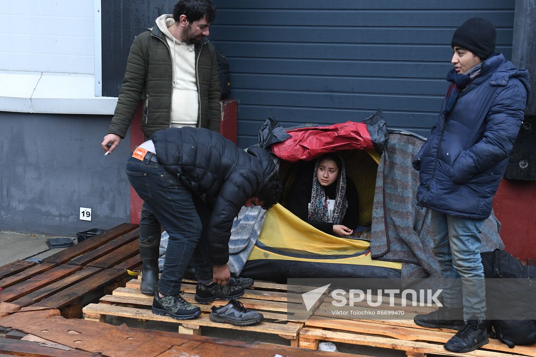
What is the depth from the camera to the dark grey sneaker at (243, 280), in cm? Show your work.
Edges: (230, 279), (253, 284)
Physical size parallel to the image plane: about 16.5 cm
Size in the image = sqrt((253 - 230)^2 + (284 - 279)^2) = 24 px
Focal length: about 600 px
Distance from the camera = focal length * physical size / size in the image = 600 * 16.5 / 24 = 412.5 cm
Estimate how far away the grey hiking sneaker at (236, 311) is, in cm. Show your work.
Edges: (211, 308), (263, 316)
Physical size parallel to the image plane: about 31.6 cm
Size in the image = sqrt((263 - 211)^2 + (316 - 308)^2) = 53 px
Distance from the camera = focal length * physical size / size in the image = 600 * 31.6 / 53 = 357.7 cm
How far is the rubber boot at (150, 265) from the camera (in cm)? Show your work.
Edges: (149, 237), (147, 295)
Physical size parallel to the image plane: about 38.5 cm
Size in the image = sqrt((149 - 147)^2 + (295 - 237)^2) = 58 px
Distance from the camera = focal length * physical size / size in the image = 600 * 38.5 / 58 = 398.3 cm
